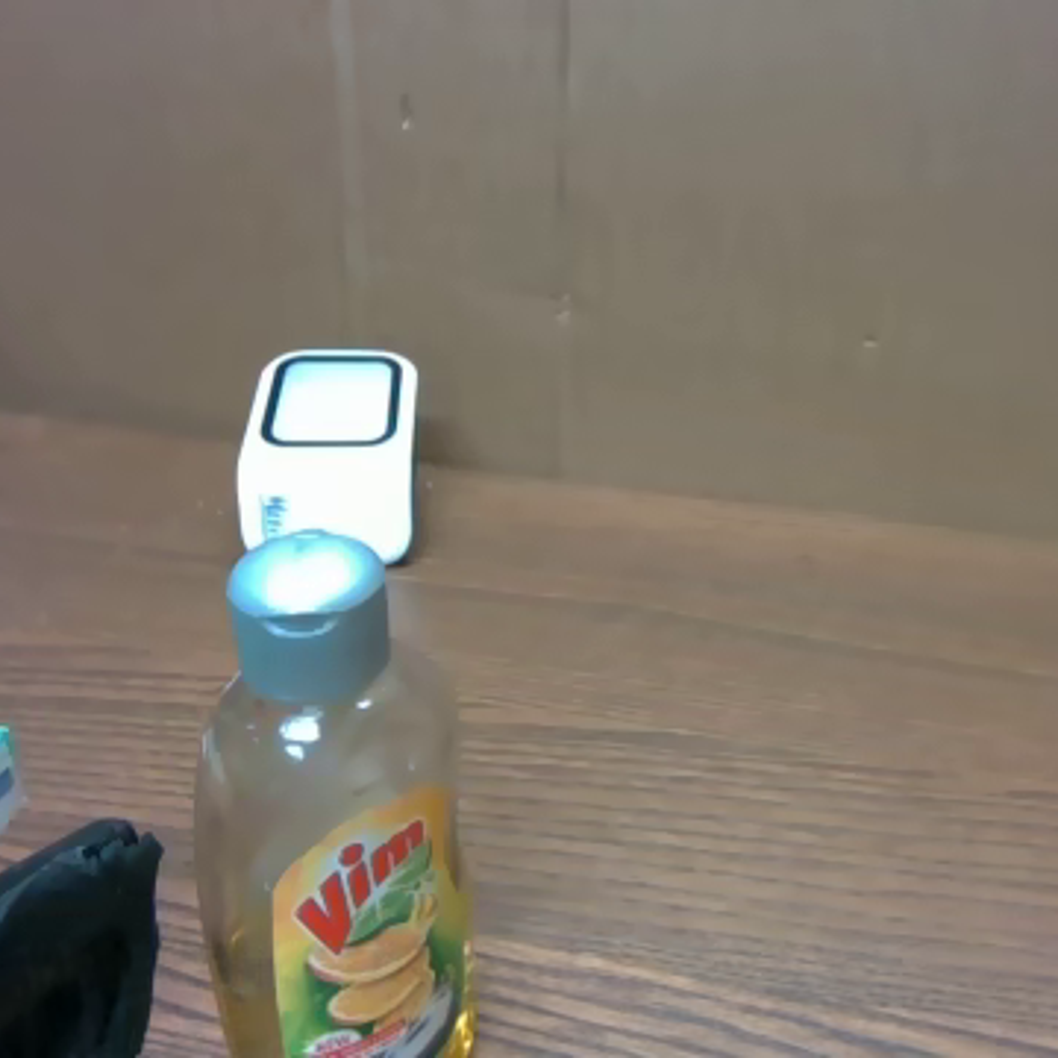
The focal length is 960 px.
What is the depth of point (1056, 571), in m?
0.572
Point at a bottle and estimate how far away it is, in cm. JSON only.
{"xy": [330, 809], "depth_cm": 20.1}
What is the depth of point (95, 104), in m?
0.614
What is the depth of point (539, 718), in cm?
41.5
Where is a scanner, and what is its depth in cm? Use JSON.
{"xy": [333, 448], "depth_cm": 51.2}
